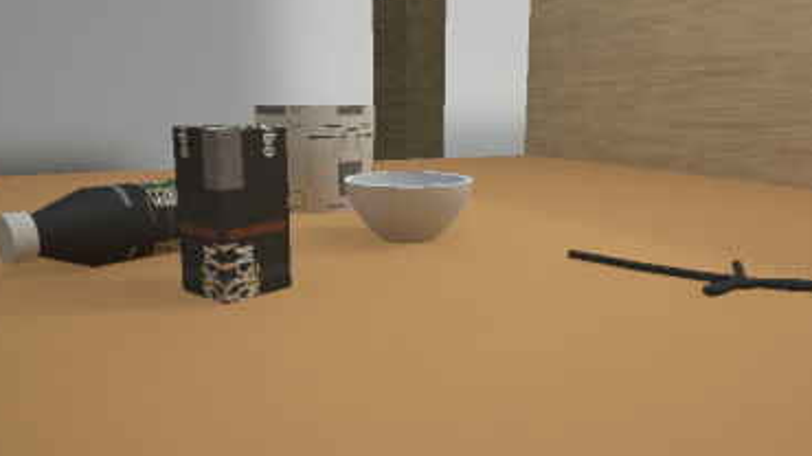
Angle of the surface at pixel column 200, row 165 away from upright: 0 degrees
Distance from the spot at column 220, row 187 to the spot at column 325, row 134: 11 inches
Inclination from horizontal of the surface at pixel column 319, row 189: 80 degrees
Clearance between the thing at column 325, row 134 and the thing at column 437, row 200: 3 inches
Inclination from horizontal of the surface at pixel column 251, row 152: 90 degrees
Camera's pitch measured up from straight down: 79 degrees
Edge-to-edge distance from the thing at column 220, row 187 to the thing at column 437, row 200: 4 inches
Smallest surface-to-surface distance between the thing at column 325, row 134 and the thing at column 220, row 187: 8 inches
